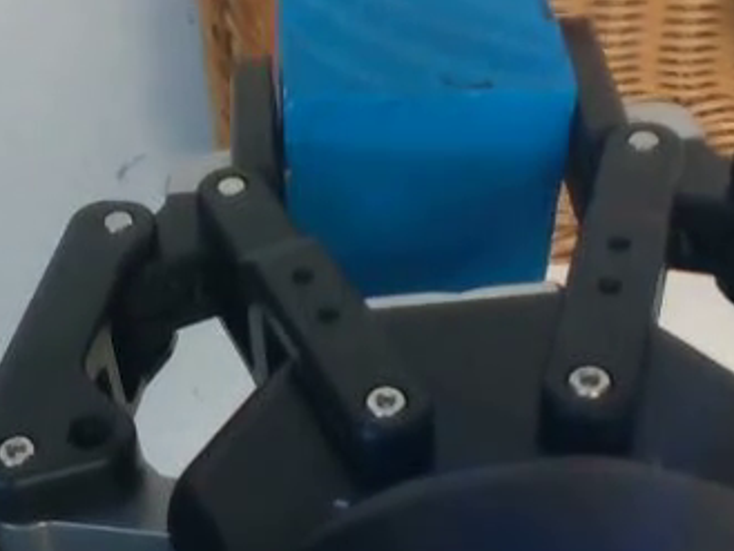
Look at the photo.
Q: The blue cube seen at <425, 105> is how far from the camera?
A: ~0.19 m.
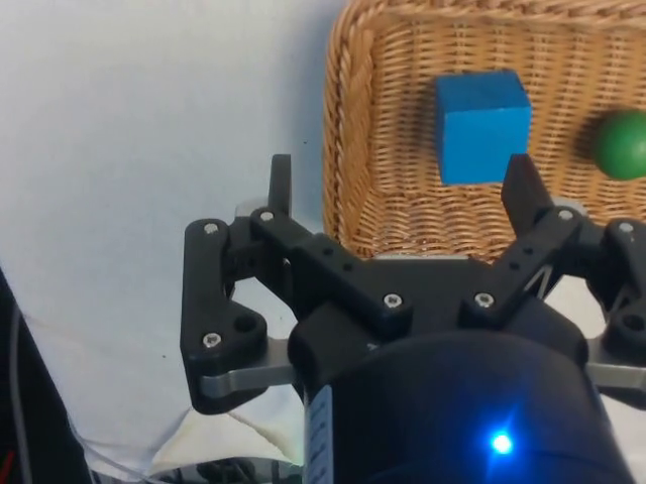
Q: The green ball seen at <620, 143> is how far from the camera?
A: ~0.38 m.
